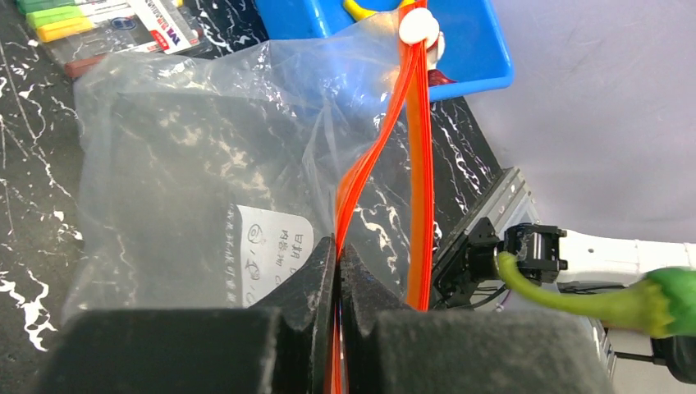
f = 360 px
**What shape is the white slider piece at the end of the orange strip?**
Round

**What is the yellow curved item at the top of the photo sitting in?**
A blue bin

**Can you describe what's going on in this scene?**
A robot's dark gripper is over a clear plastic bag with an orange zip strip, lying on a black surface with white marbling. A pack of colorful markers and a blue bin holding a few items are near the top. Another robot arm, white and black, is visible on the right, with a blurry green stem-like object in front of it.

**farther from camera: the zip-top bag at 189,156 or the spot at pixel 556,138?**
The spot at pixel 556,138 is the farther one.

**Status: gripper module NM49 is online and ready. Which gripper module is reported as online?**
NM49

